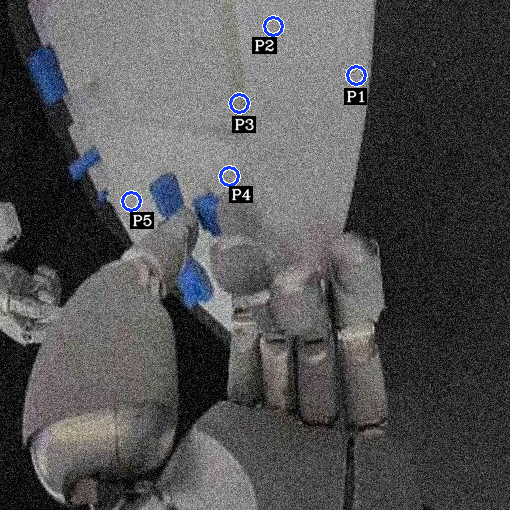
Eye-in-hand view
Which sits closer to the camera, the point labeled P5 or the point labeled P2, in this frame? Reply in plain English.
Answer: The point labeled P2 is closer to the camera.
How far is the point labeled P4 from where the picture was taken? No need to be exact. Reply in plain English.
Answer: Approximately 0.13 metres.
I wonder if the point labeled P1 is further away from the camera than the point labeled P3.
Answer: No
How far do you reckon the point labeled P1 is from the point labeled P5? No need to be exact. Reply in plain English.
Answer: It comes to 0.25 metres.
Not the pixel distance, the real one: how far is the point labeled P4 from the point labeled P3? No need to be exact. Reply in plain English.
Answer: They're about 0.04 metres apart.
